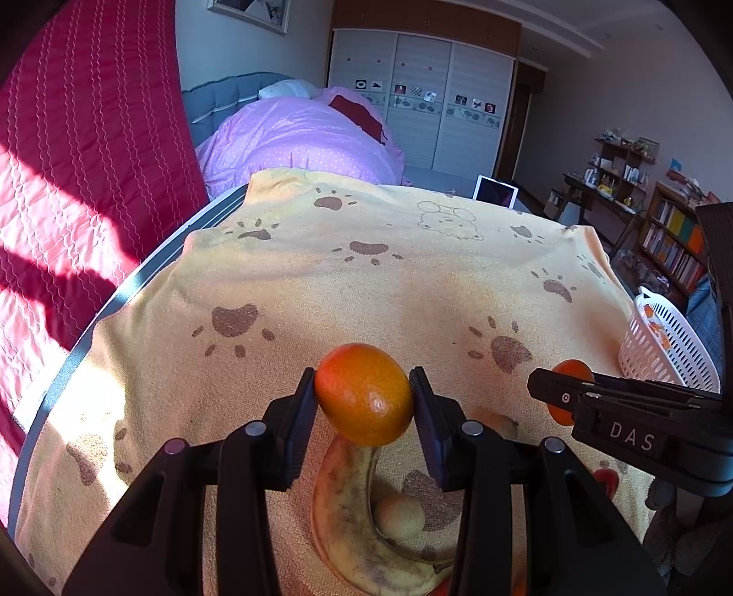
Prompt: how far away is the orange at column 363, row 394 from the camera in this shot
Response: About 9.6 cm.

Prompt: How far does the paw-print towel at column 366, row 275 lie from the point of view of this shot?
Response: That's 26.5 cm.

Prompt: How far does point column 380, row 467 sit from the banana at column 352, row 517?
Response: Approximately 4.5 cm.

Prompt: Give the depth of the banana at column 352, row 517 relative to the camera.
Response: The camera is 10.2 cm from the banana at column 352, row 517.

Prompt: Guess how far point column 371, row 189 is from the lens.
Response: Approximately 43.6 cm.

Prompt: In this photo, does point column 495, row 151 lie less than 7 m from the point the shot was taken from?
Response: yes

